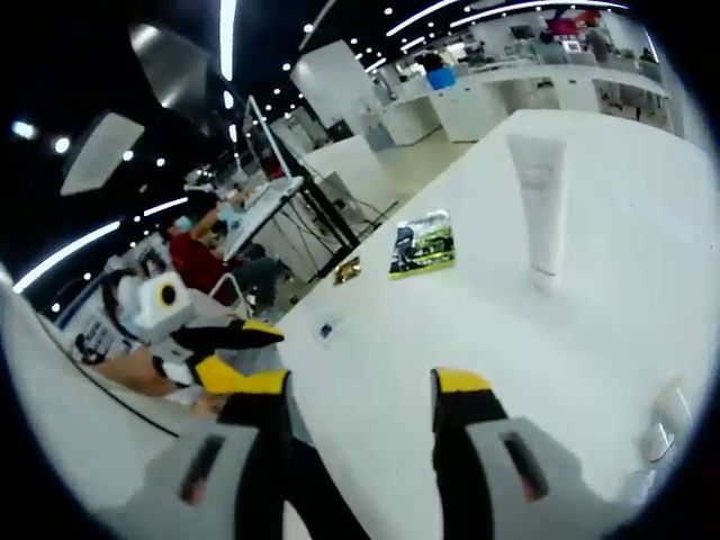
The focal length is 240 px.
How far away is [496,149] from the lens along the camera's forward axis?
519 mm

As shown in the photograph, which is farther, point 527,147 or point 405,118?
point 405,118

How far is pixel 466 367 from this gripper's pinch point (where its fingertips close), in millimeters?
158

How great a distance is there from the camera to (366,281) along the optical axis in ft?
1.420

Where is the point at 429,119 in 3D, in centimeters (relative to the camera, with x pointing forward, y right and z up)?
(317.1, 109.4, 239.6)

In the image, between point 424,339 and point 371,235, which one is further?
point 371,235

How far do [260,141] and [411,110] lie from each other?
342.2 cm

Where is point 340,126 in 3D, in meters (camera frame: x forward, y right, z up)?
(4.092, -0.426, 2.811)

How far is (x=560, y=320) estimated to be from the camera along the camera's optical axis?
0.630 feet

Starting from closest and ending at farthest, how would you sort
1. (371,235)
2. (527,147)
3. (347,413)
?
(527,147) → (347,413) → (371,235)

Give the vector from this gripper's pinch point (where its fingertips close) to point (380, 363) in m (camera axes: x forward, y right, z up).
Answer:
(0.167, 0.014, -0.073)

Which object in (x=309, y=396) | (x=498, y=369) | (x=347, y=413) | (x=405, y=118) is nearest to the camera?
(x=498, y=369)

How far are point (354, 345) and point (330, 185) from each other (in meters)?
1.771

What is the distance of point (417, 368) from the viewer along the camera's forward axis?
26.3cm

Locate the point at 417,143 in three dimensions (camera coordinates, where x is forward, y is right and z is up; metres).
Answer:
(3.286, 0.888, 1.960)

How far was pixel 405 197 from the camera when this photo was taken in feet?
7.239

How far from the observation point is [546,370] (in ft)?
0.558

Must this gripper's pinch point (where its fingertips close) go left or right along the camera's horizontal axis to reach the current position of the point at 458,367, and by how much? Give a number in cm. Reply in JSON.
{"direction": "right", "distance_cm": 9.9}

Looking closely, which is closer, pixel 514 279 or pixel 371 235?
pixel 514 279

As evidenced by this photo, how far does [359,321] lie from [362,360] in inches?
2.90

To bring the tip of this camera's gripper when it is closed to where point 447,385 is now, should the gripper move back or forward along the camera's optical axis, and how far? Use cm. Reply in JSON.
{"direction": "back", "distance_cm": 3.3}

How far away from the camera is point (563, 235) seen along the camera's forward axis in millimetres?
172

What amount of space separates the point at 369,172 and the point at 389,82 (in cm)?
412.6

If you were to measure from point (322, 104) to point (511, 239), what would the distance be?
4.911 metres

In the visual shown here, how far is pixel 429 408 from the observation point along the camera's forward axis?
0.218m

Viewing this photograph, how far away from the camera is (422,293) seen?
0.342 metres

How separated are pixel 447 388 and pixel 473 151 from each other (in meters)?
0.692
